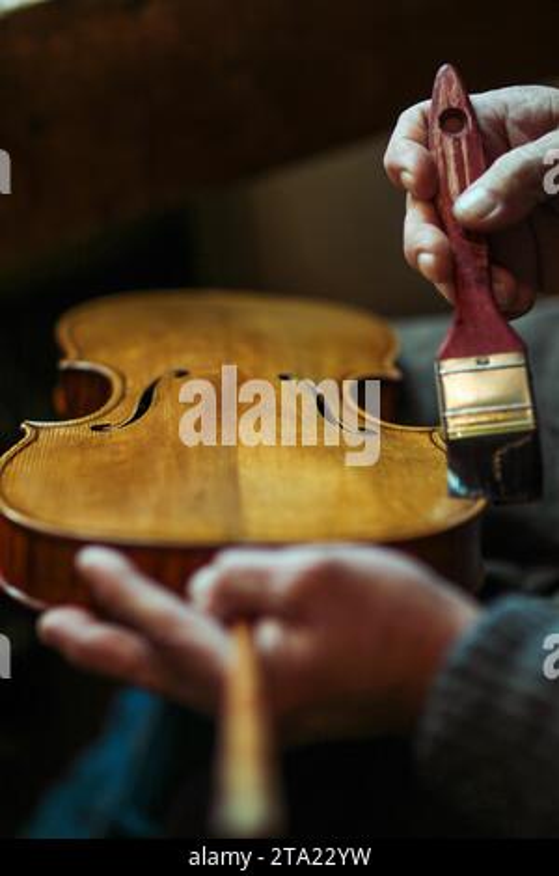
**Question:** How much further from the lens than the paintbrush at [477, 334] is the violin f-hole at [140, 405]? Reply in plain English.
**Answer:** The depth gap between the paintbrush at [477, 334] and the farther violin f-hole at [140, 405] is 0.131 m.

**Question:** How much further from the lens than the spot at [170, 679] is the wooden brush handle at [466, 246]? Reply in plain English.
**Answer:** The depth gap between the spot at [170, 679] and the farther wooden brush handle at [466, 246] is 0.124 m.

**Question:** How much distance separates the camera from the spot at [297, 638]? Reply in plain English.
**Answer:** Relative to the camera, the spot at [297, 638] sits at a depth of 0.555 m.

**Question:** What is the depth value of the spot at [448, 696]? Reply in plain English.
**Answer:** The distance from the camera to the spot at [448, 696] is 0.564 m.

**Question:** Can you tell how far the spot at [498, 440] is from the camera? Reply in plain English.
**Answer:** The spot at [498, 440] is at a depth of 0.634 m.

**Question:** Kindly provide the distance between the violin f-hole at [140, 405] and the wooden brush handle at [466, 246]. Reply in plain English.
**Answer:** Measured in 3D, the distance from the violin f-hole at [140, 405] to the wooden brush handle at [466, 246] is 0.188 m.

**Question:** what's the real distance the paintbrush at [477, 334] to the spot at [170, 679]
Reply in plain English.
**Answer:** The paintbrush at [477, 334] and the spot at [170, 679] sit about 0.195 m from each other.

